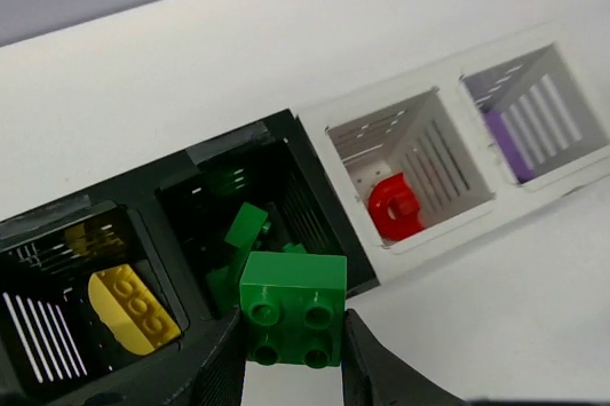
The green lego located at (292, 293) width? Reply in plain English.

I'd put it at 3.1 cm.

